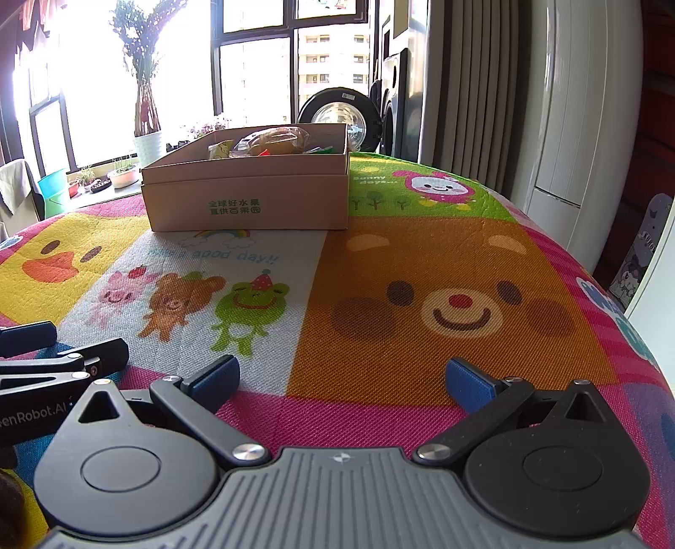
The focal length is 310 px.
- Which of the surface at (336, 303) and the surface at (573, 216) is at the front, depth-wise?
= surface at (336, 303)
- How much is the distance from the surface at (387, 346) to the surface at (391, 33) (millimeters)?
= 2041
- From the camera's point of view, is the surface at (136, 224) or the surface at (387, 346) farther away?
= surface at (136, 224)
- Is the surface at (204, 532) nearer the camera than the surface at (391, 33), or is it the reverse?
= surface at (204, 532)
- How far from the camera would you say the surface at (254, 225) is (millimeters)?
= 271
